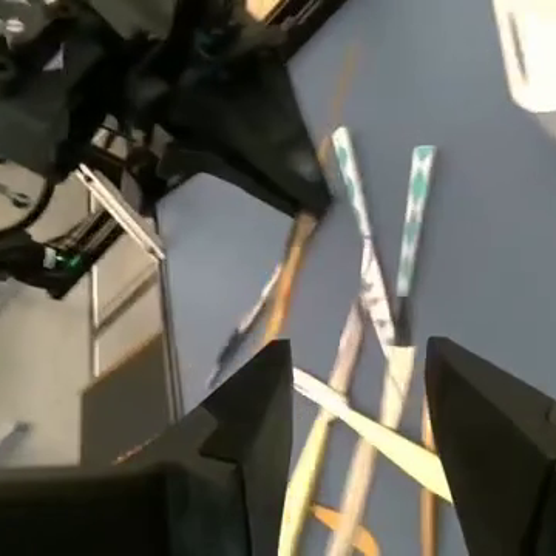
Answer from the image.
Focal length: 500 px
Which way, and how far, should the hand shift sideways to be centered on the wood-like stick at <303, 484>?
0.7 inches to the left.

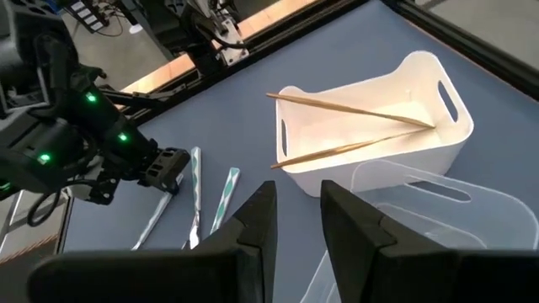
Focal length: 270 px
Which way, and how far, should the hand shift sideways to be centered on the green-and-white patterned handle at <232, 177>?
2.5 inches to the left.

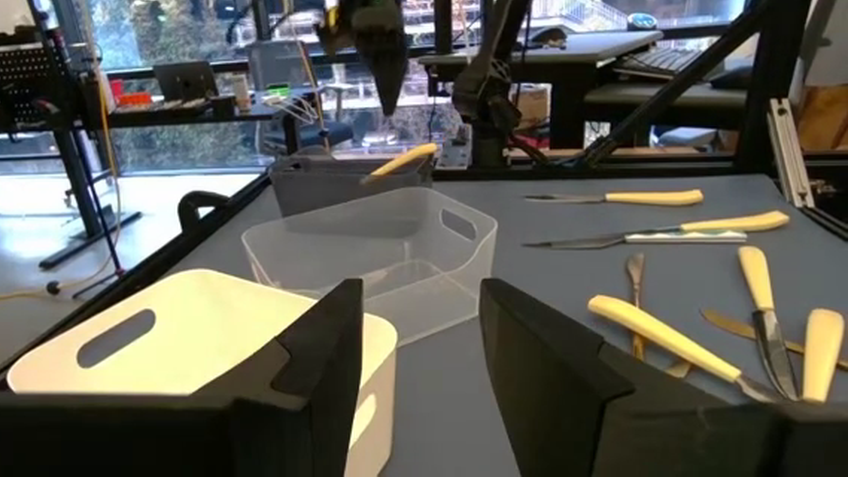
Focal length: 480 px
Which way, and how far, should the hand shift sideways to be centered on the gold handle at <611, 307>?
7.0 inches to the right.

